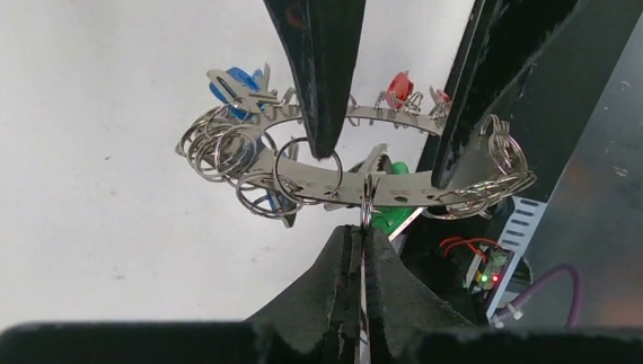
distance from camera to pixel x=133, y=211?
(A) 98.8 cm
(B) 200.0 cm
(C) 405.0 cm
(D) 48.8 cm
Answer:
(D)
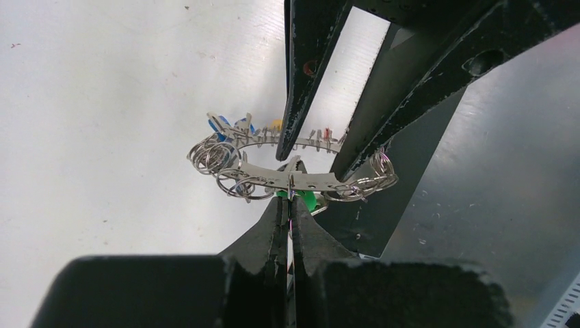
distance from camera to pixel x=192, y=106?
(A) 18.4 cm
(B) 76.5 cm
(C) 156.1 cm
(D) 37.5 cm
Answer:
(D)
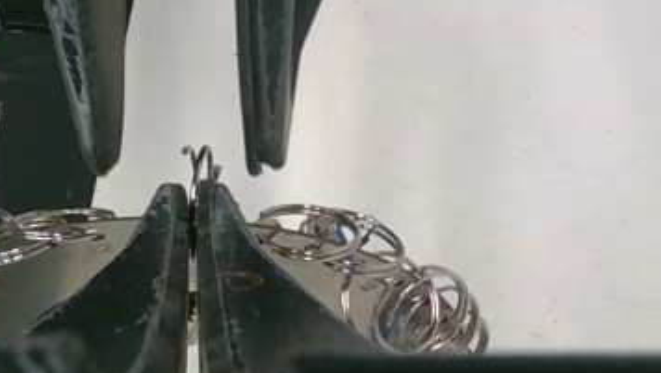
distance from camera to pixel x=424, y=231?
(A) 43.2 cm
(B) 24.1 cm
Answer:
(A)
